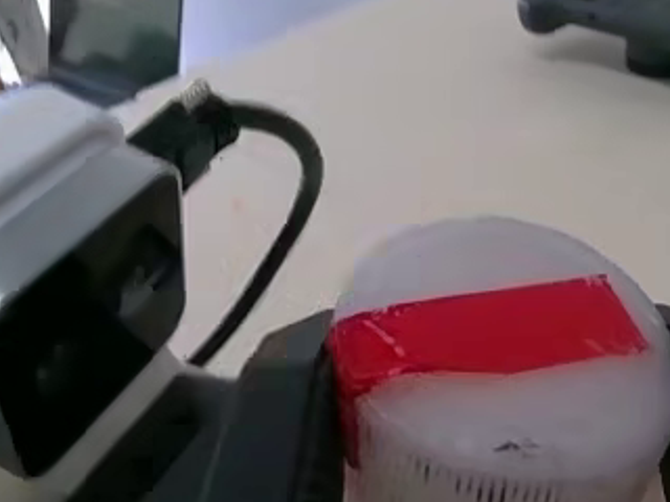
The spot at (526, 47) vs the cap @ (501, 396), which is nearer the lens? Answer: The cap @ (501, 396) is closer.
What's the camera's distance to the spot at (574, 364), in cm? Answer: Roughly 8.1 cm.
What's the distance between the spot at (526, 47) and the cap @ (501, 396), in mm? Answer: The distance is about 690 mm.
